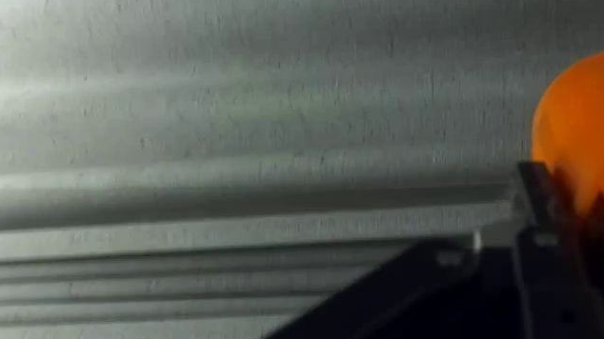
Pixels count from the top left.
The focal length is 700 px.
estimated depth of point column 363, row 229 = 118.1 cm
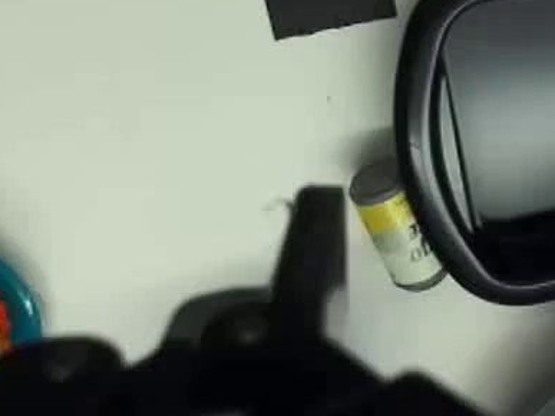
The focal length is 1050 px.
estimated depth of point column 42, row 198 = 45.9 cm
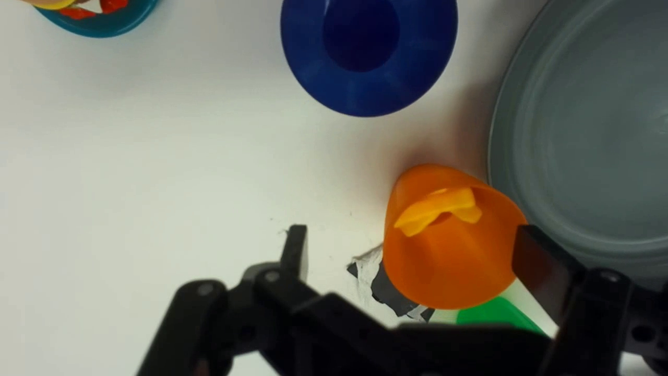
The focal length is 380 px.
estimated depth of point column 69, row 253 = 31.3 cm
